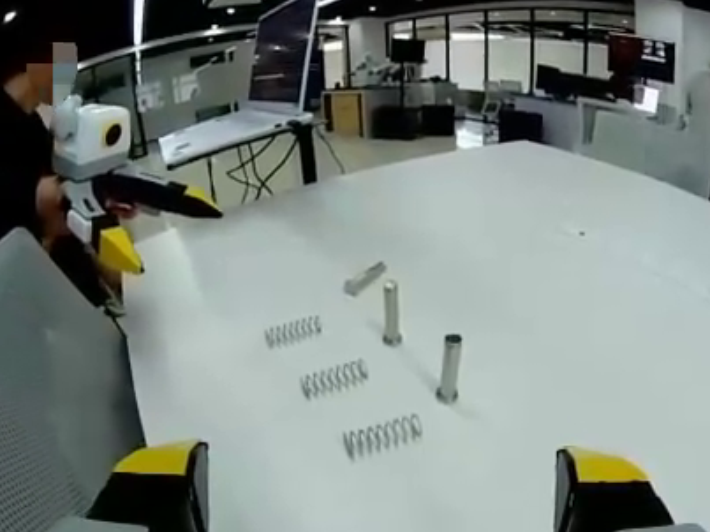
Say the depth of the point at (615, 199).
Answer:
Looks like 61.6 centimetres.
From this vantage point, how far off is the point at (333, 517)?
Answer:
The point at (333, 517) sits about 18.3 centimetres away.
Which is the far one, the point at (150, 303) or the point at (215, 224)?
Answer:
the point at (215, 224)
Which is closest to the camera between the point at (672, 340) and the point at (481, 9)?
Answer:
That's the point at (672, 340).
